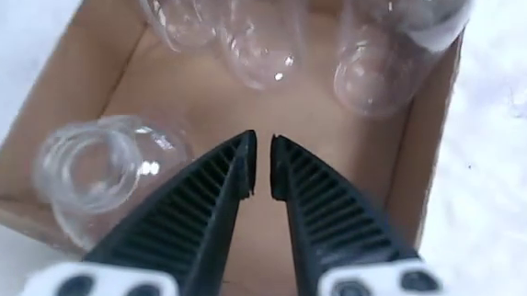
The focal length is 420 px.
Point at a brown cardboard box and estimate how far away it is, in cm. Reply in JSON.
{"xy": [109, 67], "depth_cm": 21.2}
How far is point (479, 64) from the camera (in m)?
0.221
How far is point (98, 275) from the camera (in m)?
0.075
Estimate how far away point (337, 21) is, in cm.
23.1
